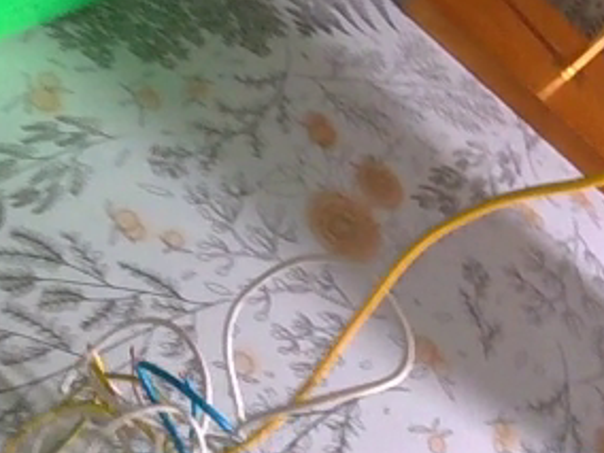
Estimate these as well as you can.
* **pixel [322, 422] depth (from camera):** 31.2 cm
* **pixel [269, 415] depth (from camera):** 29.1 cm
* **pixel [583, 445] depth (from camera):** 38.5 cm
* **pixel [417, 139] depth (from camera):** 44.8 cm
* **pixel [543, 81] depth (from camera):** 52.6 cm
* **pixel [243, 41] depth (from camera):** 41.2 cm
